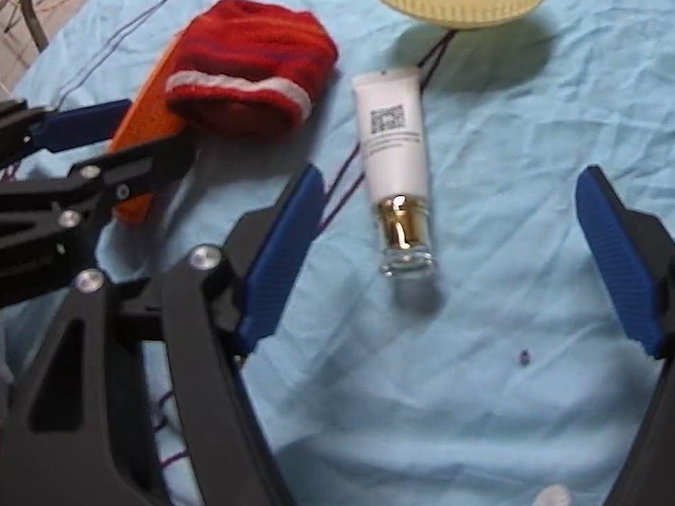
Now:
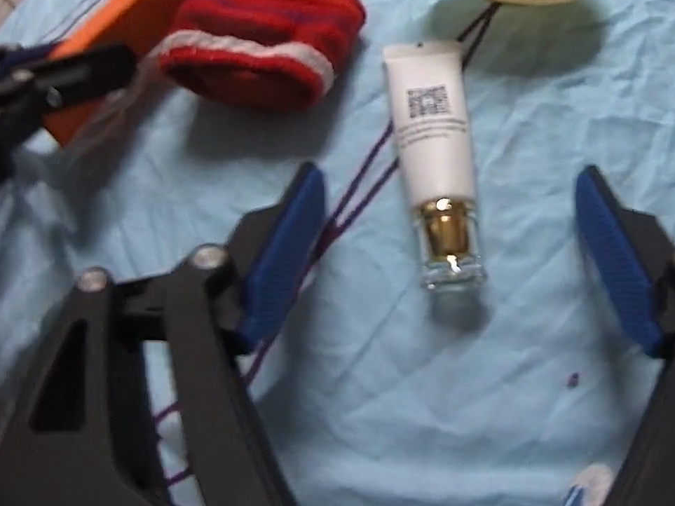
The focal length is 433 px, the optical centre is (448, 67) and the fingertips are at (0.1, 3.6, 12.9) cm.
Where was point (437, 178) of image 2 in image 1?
[393, 181]
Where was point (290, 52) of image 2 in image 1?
[273, 86]
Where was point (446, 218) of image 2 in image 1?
[400, 213]
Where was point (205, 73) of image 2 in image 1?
[203, 107]
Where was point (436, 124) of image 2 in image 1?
[393, 136]
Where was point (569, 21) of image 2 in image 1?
[519, 39]
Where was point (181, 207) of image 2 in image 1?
[185, 223]
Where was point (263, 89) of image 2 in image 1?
[251, 118]
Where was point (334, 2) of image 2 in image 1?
[309, 42]
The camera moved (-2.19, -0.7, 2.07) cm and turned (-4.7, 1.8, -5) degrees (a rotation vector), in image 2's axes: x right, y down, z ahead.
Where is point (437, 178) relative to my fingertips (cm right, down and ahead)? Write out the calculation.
Match in image 1: (393, 181)
Lens distortion: small
Without the rotation = (393, 181) rotated by (4.7, -1.8, 5) degrees = (372, 139)
Disparity in x = 372 - 437 = -65 px
Pixels from centre = 372 - 448 = -76 px
Depth = (focal length · move right - pixels from centre · move ahead) / disparity = (433 · (-2.19) - (-76) · 2.07) / (-65) = (-948.27 - (-157.32)) / (-65) = -790.95 / (-65) = 12.2 cm
Right of the camera = (x - centre x) · depth / focal length = (437 - 448) · 12.2 / 433 = -0.3 cm
Down from the camera = (y - centre y) · depth / focal length = (178 - 67) · 12.2 / 433 = 3.1 cm
From the fingertips = (right, down, depth) - fingertips = (-0.3, 3.1, 12.2) - (0.1, 3.6, 12.9) = (-0.4, -0.5, -0.7) cm
Between the fingers? yes
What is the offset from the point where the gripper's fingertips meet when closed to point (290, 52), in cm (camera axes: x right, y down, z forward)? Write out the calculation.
Match in image 1: (273, 86)
Lens distortion: too large to triangulate
Depth ≈ 13.1 cm
Right of the camera ≈ -5.0 cm
Down from the camera ≈ -0.5 cm
From the fingertips = (right, down, depth) - fingertips = (-5.0, -0.5, 13.1) - (0.1, 3.6, 12.9) = (-5.1, -4.1, 0.2) cm
Between the fingers? no
